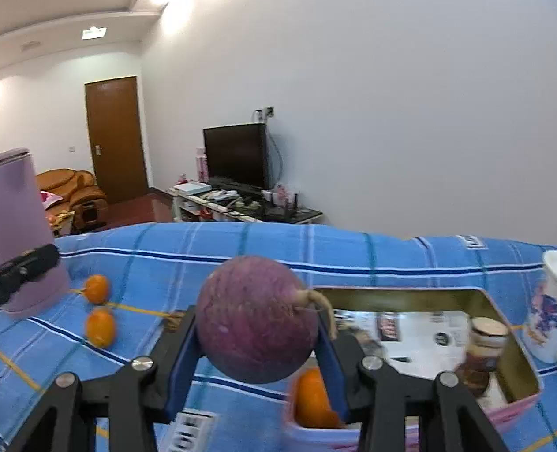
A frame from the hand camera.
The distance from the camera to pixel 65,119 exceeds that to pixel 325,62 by 167 cm.
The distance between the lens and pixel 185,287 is 30 cm.
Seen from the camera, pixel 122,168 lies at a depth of 385 cm.
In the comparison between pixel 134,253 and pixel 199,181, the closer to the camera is pixel 134,253.
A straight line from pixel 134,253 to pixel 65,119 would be 439 cm long.
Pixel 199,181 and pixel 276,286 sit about 267 cm from each other.
